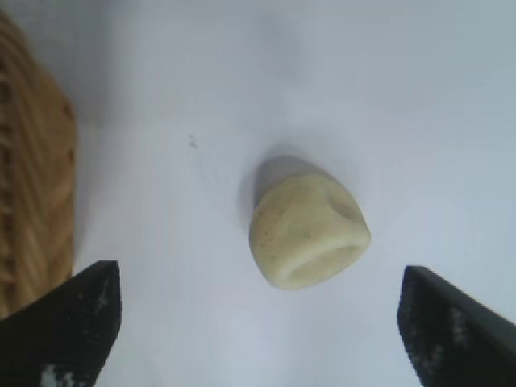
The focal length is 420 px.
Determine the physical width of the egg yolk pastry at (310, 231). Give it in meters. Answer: 0.063 meters.
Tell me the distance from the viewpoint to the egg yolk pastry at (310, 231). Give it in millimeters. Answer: 199 millimeters.
